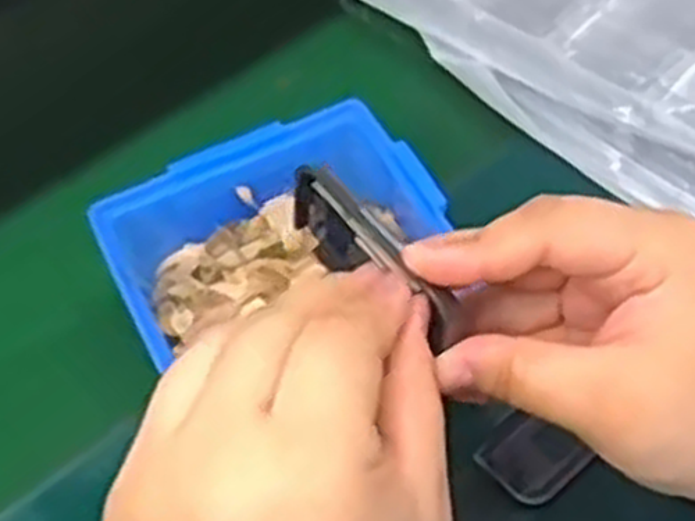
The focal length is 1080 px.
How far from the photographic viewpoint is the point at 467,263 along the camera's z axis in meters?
0.312

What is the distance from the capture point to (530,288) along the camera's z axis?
343 mm

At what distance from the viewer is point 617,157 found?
50.0 centimetres

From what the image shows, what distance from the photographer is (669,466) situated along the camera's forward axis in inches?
12.30

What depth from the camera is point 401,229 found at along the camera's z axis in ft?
1.539

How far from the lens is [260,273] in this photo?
46.0cm

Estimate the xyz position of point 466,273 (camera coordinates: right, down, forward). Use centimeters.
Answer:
(3.5, 0.4, 31.3)

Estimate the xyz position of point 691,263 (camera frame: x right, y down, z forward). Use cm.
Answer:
(10.2, 0.1, 31.0)

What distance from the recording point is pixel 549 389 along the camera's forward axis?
314 mm

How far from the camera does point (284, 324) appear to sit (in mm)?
287

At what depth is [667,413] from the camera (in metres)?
0.309

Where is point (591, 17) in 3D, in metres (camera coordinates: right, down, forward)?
(0.123, -0.122, 0.528)
